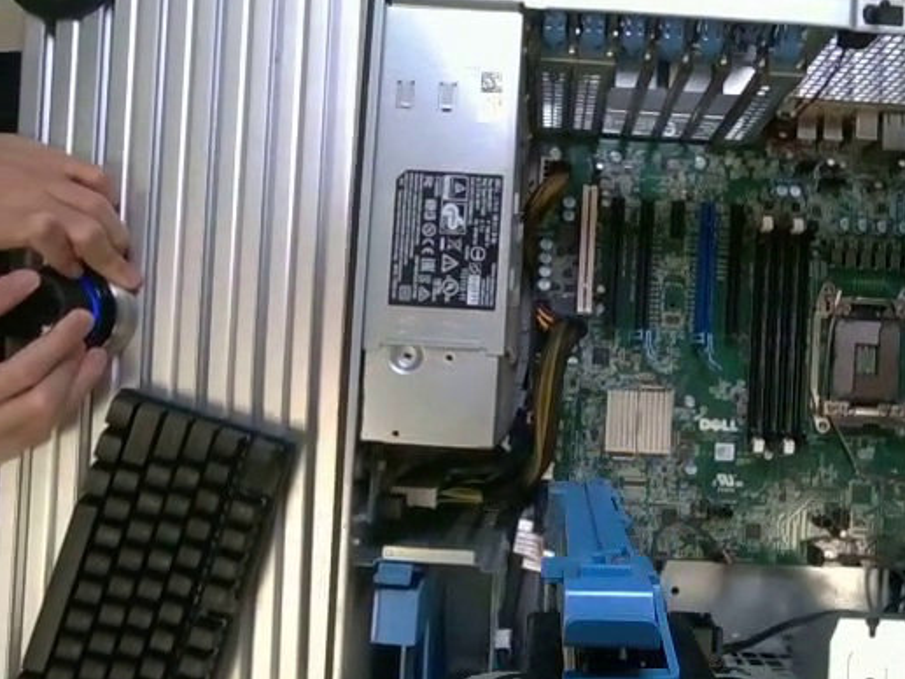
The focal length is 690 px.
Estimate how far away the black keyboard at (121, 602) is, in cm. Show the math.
Actual span ≈ 12.3 cm
Opposite edges: (51, 577), (222, 638)
Span in the image = sqrt((222 - 51)^2 + (638 - 577)^2) = 182 px
Distance from the camera = focal length * actual span / span in the image = 690 * 12.3 / 182 = 46.6 cm
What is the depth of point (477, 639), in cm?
46.5
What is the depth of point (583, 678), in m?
0.10
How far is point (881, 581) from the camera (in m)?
0.48
